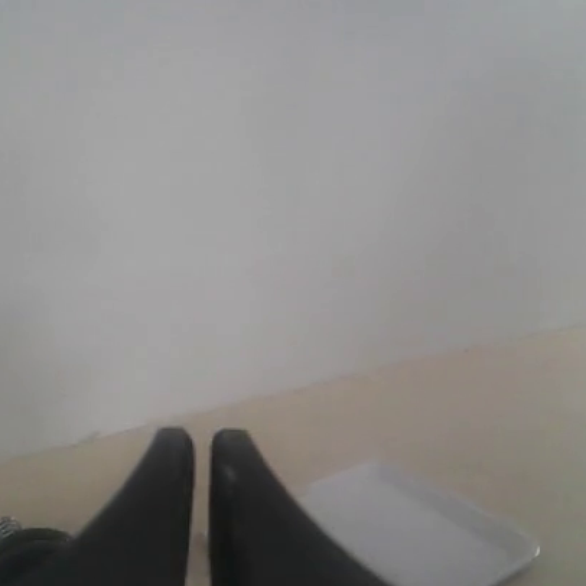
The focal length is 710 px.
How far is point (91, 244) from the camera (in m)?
0.722
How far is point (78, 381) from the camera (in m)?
0.769
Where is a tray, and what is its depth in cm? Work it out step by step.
Position in the image: (419, 536)
Endpoints: (313, 483), (502, 581)
Size in pixels = sqrt((502 - 313)**2 + (581 - 483)**2) = 213 px
Actual size ~ 19.2 cm
Depth = focal length * actual size / size in pixels = 710 * 19.2 / 213 = 64.0 cm
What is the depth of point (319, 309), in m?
0.902
